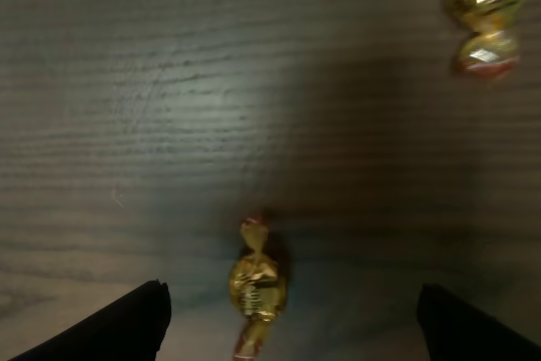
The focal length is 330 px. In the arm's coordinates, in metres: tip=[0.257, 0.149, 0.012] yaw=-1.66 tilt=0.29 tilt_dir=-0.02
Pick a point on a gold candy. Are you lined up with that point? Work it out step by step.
Gold candy: pixel (256, 289)
Where the gripper would land: (301, 248)
Offset right in the image ≈ -0.015 m
Offset up in the image ≈ -0.010 m
Image right, in the arm's axes = (cos(yaw), sin(yaw)) = (cos(-1.66), sin(-1.66)) = (-0.089, -0.996)
Image up, in the arm's axes = (-sin(yaw), cos(yaw)) = (0.996, -0.089)
Move = offset right * image right + offset up * image up = -0.015 * (-0.089, -0.996) + (-0.010) * (0.996, -0.089) = (-0.009, 0.016) m
Goal = tip + move = (0.257, 0.149) + (-0.009, 0.016) = (0.248, 0.165) m
Distance to move = sqrt((-0.009)^2 + 0.016^2) = 0.018 m
Lined up (within 0.02 m)? 0.018 < 0.02, so yes
